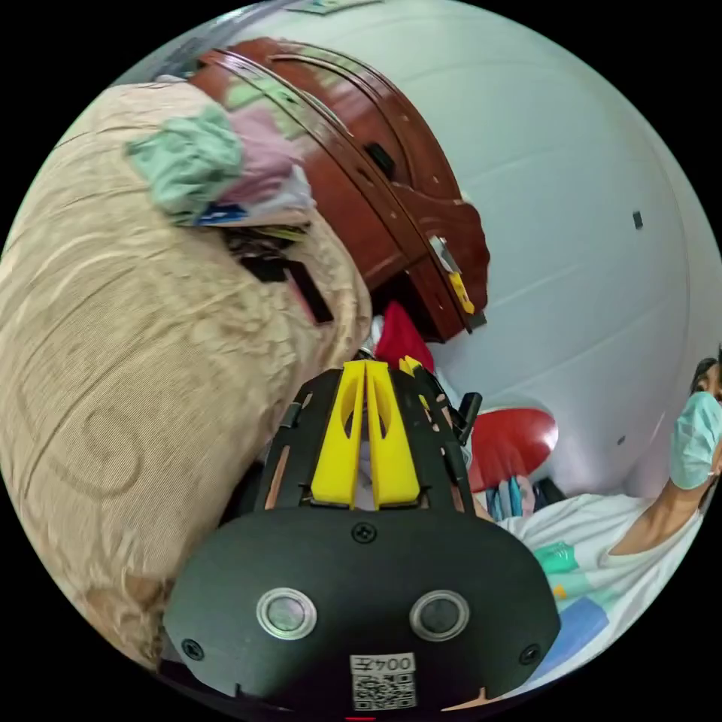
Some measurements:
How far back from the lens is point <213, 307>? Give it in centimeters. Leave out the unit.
25.9
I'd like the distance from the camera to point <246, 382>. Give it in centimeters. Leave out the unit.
26.2
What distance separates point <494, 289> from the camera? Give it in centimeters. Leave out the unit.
88.1
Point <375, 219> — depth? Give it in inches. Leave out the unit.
23.9
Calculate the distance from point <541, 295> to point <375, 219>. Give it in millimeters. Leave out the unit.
918
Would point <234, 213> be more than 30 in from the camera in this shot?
No.
